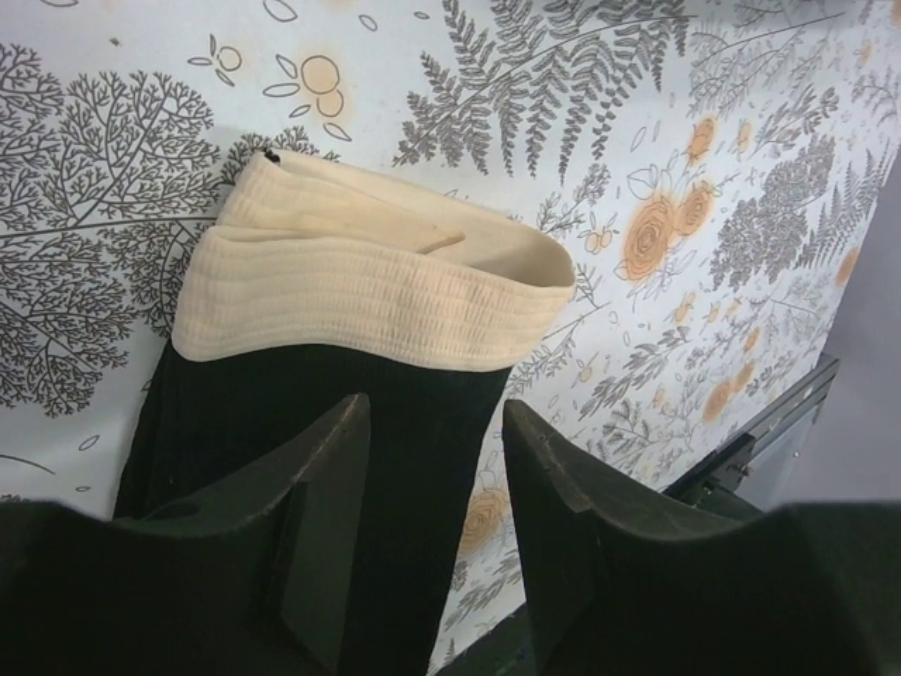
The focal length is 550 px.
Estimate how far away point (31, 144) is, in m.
0.117
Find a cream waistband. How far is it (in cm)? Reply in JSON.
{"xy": [320, 252], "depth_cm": 14.4}
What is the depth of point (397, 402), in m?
0.190
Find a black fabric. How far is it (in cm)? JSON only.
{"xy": [217, 414], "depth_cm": 15.9}
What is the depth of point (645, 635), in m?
0.055
